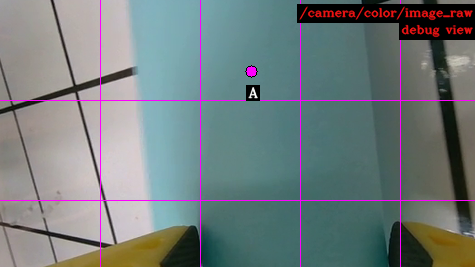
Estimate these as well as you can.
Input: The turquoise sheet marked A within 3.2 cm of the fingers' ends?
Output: Nope.
